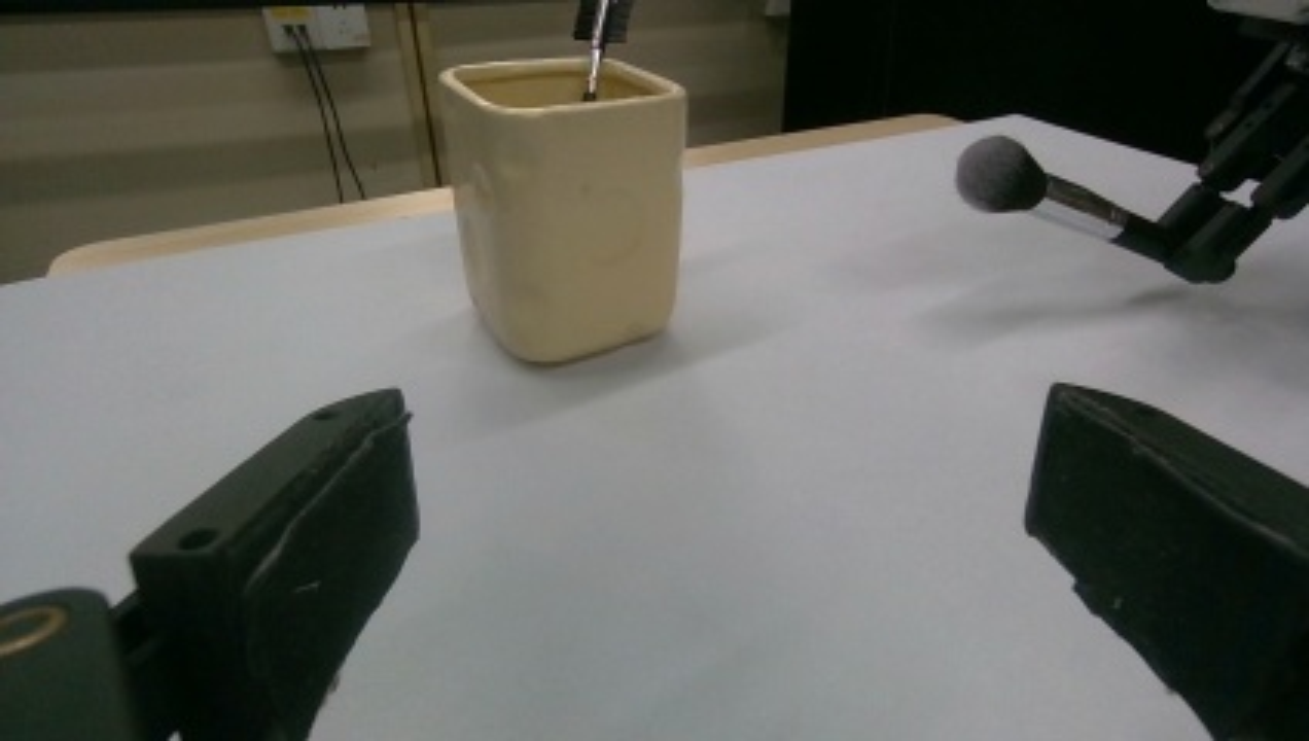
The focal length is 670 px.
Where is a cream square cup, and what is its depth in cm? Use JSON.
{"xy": [566, 165], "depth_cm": 23.8}
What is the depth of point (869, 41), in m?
1.405
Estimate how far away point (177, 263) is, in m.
0.358
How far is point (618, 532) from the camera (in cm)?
21.7
